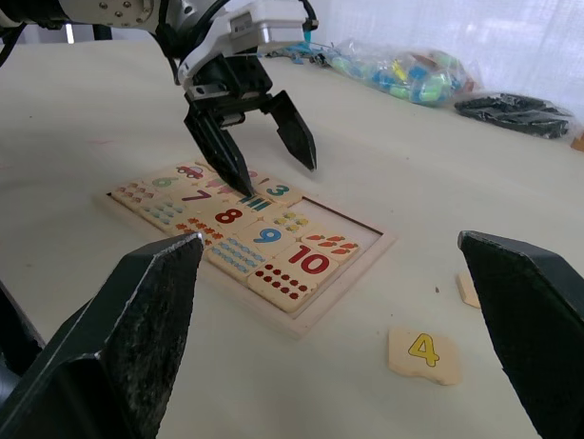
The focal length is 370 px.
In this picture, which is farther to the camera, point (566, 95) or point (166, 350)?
point (566, 95)

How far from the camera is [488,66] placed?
75.4 cm

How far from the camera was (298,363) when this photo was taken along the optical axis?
183 mm

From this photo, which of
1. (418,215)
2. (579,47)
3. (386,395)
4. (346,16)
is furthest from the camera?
(346,16)

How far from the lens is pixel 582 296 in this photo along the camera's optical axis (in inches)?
2.53

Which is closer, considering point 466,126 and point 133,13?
point 133,13

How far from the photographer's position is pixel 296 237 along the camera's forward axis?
10.35 inches

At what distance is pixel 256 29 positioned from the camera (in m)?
0.243

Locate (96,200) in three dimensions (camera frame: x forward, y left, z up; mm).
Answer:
(285, 149, 14)

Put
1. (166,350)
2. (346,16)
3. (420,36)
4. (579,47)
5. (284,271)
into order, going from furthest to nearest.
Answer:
(346,16)
(420,36)
(579,47)
(284,271)
(166,350)

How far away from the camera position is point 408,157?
420 millimetres

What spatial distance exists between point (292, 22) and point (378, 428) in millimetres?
246

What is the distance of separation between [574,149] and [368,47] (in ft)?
1.328

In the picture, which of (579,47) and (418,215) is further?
(579,47)

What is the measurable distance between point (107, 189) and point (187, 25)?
142 millimetres

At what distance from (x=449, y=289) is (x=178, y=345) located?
0.665 ft

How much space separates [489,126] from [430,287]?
0.434m

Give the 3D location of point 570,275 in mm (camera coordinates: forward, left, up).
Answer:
(69, -52, -11)

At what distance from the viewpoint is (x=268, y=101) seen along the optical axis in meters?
0.332

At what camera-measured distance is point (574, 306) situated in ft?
0.204

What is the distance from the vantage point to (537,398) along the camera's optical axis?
0.233ft

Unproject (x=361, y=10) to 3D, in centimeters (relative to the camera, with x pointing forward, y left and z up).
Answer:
(89.2, -16.8, 50.1)

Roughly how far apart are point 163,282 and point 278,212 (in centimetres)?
21.3
